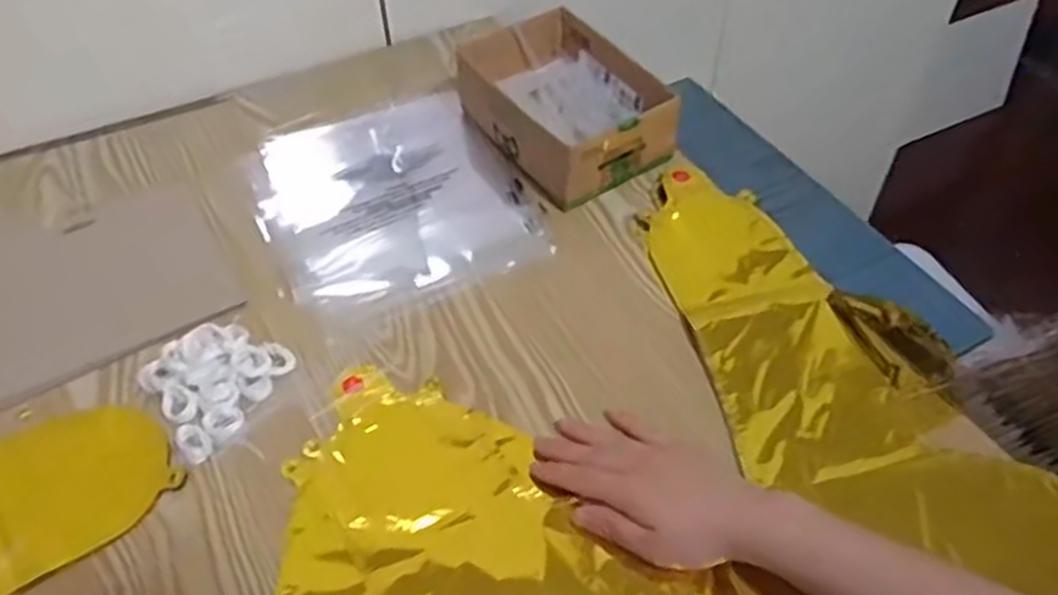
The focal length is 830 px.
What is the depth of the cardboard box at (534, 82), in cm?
75.0
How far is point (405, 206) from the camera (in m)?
0.715
